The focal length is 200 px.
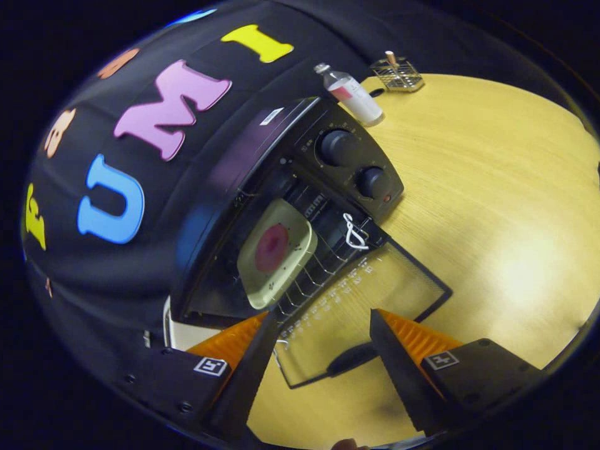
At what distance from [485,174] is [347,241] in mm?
215

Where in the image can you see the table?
[507,207]

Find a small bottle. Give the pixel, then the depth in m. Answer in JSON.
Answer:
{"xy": [351, 94], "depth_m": 0.301}

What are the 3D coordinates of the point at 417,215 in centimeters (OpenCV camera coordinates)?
(15.0, -1.6, 23.4)

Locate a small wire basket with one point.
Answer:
(396,75)

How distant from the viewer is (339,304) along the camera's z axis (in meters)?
0.261

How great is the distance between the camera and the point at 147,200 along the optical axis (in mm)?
589

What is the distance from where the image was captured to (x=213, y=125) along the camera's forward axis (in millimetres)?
571

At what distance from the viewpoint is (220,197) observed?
0.179 meters

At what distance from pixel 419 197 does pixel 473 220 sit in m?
0.086

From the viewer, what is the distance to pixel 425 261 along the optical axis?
0.201 metres

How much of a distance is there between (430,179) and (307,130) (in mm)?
197

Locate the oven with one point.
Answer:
[263, 207]

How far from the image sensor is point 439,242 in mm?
197

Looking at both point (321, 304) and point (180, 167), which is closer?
point (321, 304)

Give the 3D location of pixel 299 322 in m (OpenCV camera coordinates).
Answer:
(-0.004, 0.179, 0.297)

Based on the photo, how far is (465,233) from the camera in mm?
176

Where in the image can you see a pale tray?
(275, 254)

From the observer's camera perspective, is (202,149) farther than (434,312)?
Yes

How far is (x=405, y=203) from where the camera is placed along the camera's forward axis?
25.3 centimetres

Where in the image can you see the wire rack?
(314, 275)

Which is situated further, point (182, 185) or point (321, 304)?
point (182, 185)

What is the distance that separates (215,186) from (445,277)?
0.280 meters
